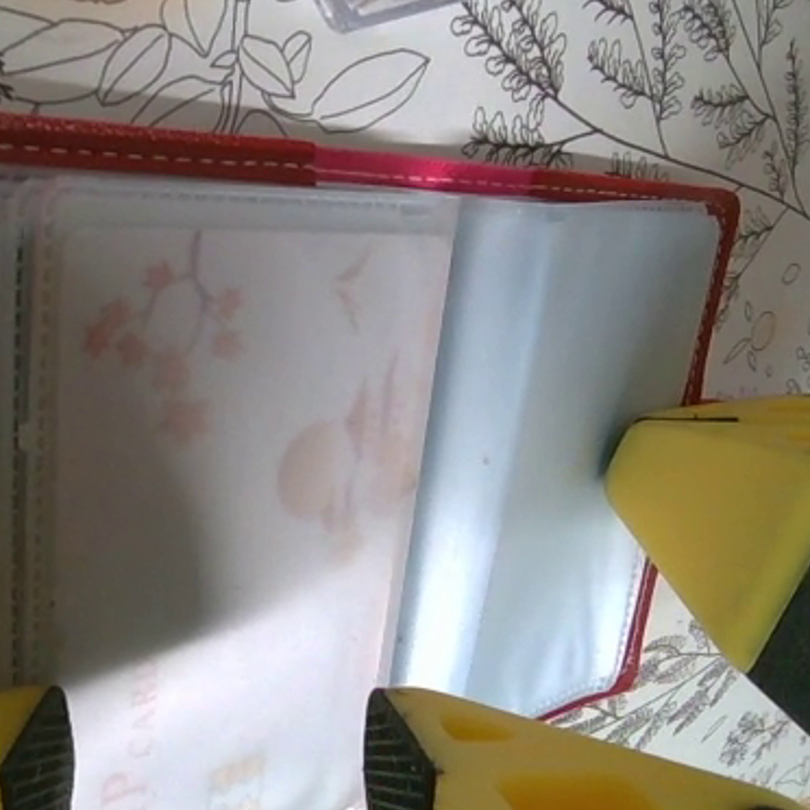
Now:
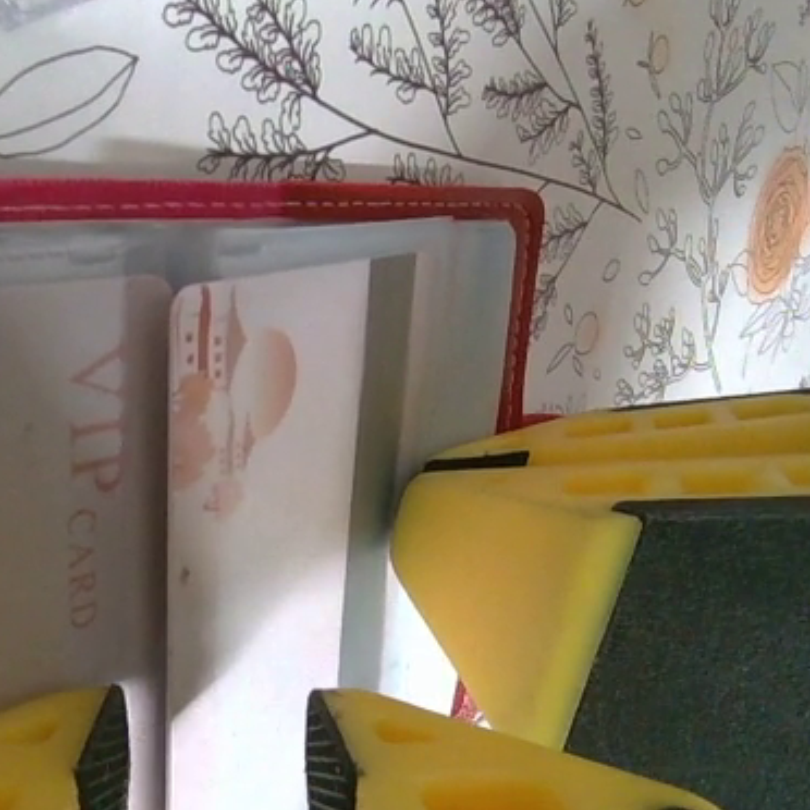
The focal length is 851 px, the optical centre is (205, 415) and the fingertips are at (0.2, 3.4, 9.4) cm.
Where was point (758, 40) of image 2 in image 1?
out of view
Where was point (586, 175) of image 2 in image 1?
[776, 182]
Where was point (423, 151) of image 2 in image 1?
[637, 150]
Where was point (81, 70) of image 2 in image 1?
[389, 67]
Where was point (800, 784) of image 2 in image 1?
out of view
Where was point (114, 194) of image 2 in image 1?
[408, 168]
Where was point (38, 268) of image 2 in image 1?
[355, 220]
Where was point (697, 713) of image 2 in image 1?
out of view
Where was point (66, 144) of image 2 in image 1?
[371, 125]
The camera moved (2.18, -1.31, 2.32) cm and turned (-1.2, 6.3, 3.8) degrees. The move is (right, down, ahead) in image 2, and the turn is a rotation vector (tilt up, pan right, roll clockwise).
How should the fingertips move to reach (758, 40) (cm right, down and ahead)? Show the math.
In image 1: out of view, so can't triangulate
Depth by eye ≈ 18.8 cm
Right of the camera ≈ 12.4 cm
Down from the camera ≈ -8.4 cm
From the fingertips = (right, down, depth) - fingertips = (12.4, -8.4, 18.8) - (0.2, 3.4, 9.4) = (12.2, -11.8, 9.4) cm
Between the fingers? no
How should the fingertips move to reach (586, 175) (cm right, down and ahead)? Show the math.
In image 1: (776, 182)
Lens distortion: too large to triangulate
Depth by eye ≈ 15.6 cm
Right of the camera = (x - centre x) * depth / focal length = (586 - 205) * 15.6 / 851 = 7.0 cm
Down from the camera = (y - centre y) * depth / focal length = (175 - 415) * 15.6 / 851 = -4.4 cm
From the fingertips = (right, down, depth) - fingertips = (7.0, -4.4, 15.6) - (0.2, 3.4, 9.4) = (6.8, -7.8, 6.2) cm
Between the fingers? no
